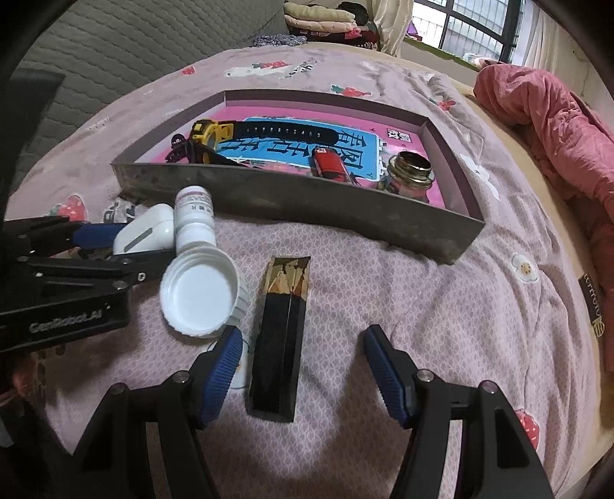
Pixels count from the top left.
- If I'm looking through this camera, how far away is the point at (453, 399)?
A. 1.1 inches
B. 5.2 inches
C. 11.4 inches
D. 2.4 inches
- D
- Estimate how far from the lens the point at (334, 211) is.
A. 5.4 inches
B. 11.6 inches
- A
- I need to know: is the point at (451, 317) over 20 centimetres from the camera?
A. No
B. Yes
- A
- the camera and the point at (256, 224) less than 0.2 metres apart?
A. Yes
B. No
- A
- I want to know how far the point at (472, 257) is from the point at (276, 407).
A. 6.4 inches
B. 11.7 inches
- A
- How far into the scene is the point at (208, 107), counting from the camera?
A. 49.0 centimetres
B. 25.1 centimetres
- B
